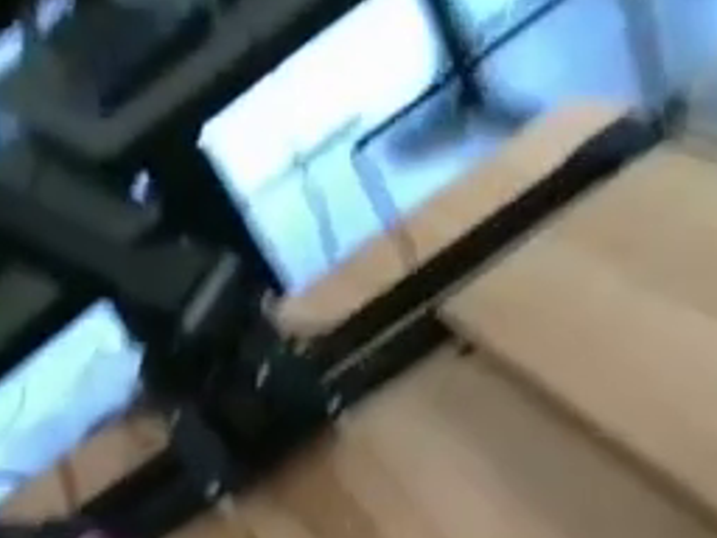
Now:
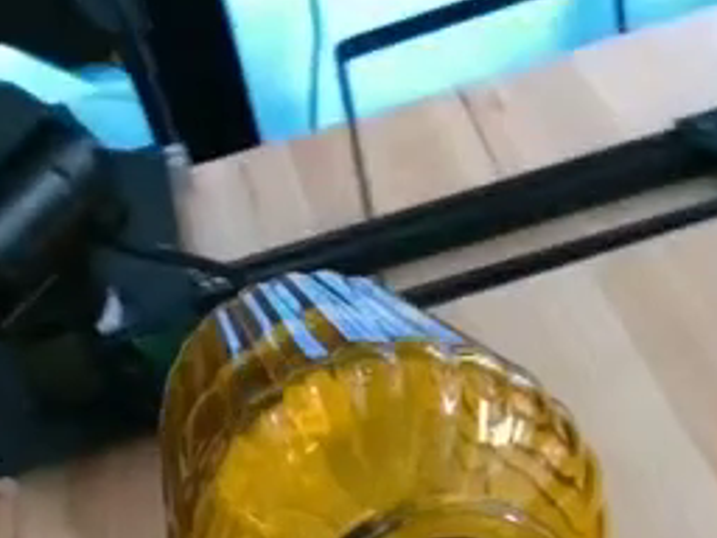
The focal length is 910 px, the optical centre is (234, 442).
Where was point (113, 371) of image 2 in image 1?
[270, 412]
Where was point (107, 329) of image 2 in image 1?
[260, 385]
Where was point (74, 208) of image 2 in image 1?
[232, 295]
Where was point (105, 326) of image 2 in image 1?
[259, 384]
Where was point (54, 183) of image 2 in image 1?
[218, 283]
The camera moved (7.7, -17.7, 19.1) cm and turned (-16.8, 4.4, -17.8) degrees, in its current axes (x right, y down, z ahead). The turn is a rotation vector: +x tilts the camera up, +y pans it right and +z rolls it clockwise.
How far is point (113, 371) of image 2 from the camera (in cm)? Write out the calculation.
Match in image 1: (270, 412)
Lens distortion: small
With the camera's turn undone = (270, 412) rotated by (16.8, -4.4, 17.8) degrees = (252, 141)
Shift in y = 141 - 371 = -230 px
Pixels from centre = 141 - 442 = -301 px
Depth = (focal length * move down - pixels from centre * move ahead) / shift = (910 * (-17.7) - (-301) * 19.1) / (-230) = (-16107 - (-5749.1)) / (-230) = -10357.9 / (-230) = 45.0 cm
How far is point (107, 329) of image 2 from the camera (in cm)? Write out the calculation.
Match in image 1: (260, 385)
Lens distortion: small
With the camera's turn undone = (260, 385) rotated by (16.8, -4.4, 17.8) degrees = (251, 109)
Shift in y = 109 - 329 = -220 px
Pixels from centre = 109 - 442 = -333 px
Depth = (focal length * move down - pixels from centre * move ahead) / shift = (910 * (-17.7) - (-333) * 19.1) / (-220) = (-16107 - (-6360.3)) / (-220) = -9746.7 / (-220) = 44.3 cm
